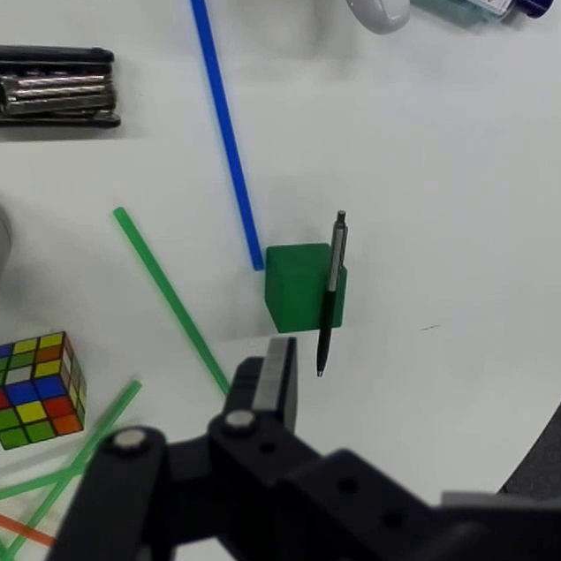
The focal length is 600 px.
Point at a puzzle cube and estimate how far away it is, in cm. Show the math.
Location: (31, 390)
Edges: (19, 341), (42, 440)
Apparent span = sqrt((42 - 19)^2 + (440 - 341)^2) = 102 px
True span: about 7.2 cm
Depth = focal length * true span / apparent span = 600 * 7.2 / 102 = 42.4 cm
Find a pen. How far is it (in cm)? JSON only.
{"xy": [341, 218], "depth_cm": 40.6}
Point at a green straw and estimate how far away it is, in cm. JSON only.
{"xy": [140, 246], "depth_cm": 42.8}
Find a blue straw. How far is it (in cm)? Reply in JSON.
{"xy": [246, 220], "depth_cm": 44.4}
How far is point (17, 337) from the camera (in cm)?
43.7
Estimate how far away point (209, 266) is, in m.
0.46
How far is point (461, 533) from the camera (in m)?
0.08
